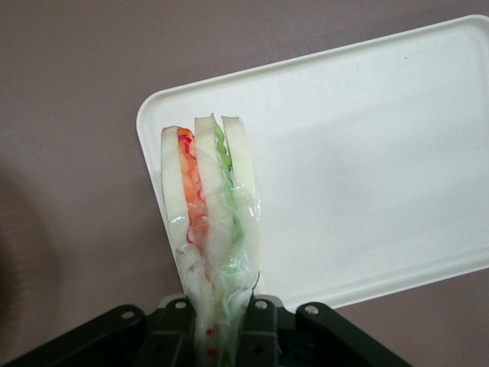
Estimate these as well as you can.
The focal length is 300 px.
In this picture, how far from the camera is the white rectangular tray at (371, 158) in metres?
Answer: 0.318 m
